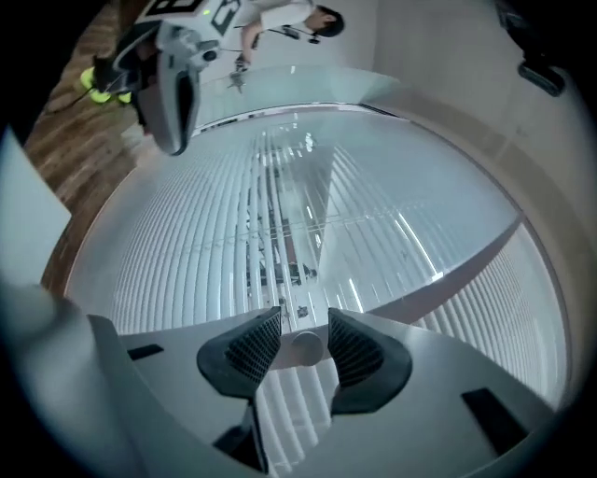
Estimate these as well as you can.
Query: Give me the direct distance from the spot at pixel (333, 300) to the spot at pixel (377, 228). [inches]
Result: 5.6 inches.
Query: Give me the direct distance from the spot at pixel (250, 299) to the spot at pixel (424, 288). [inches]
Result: 9.4 inches.
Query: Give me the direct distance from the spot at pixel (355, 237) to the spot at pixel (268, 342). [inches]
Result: 7.4 inches.
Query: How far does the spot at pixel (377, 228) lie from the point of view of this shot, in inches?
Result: 8.7 inches.
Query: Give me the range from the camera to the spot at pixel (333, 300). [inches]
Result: 6.6 inches.
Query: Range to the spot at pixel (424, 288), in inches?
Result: 5.9 inches.
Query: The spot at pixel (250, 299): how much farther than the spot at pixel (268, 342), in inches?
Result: 3.5 inches.
